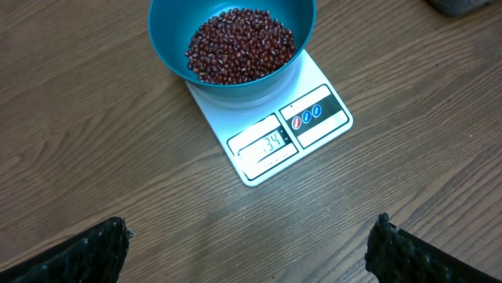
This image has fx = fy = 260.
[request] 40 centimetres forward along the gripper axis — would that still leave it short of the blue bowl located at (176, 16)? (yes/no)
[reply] no
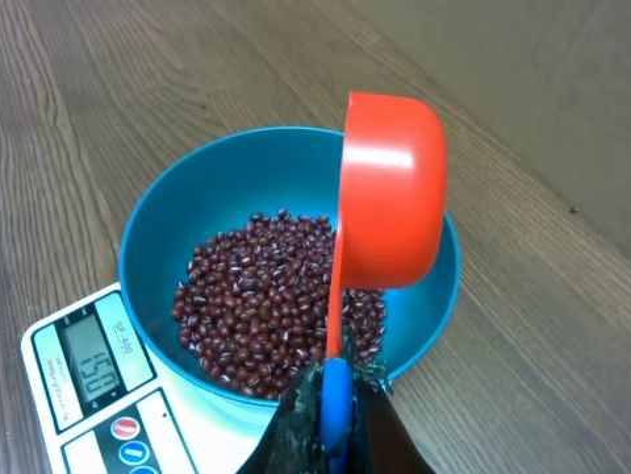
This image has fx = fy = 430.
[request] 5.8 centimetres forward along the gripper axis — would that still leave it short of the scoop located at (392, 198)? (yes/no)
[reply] no
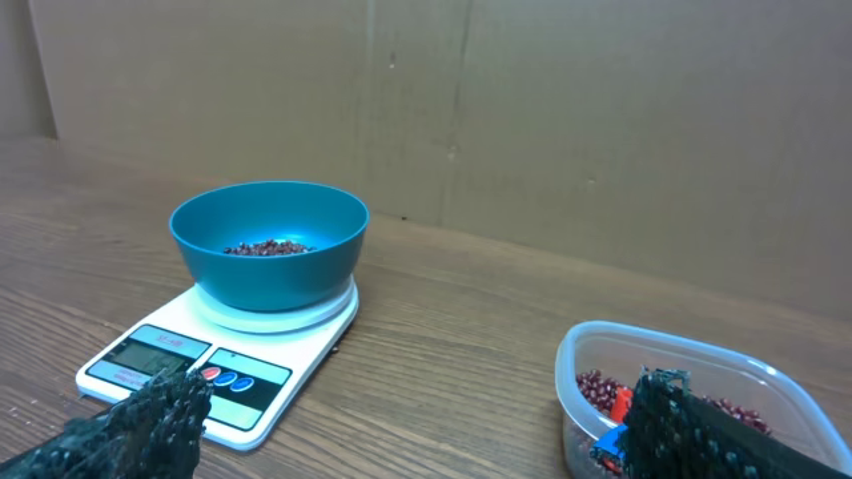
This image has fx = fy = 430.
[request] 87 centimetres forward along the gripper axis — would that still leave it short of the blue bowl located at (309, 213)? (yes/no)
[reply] no
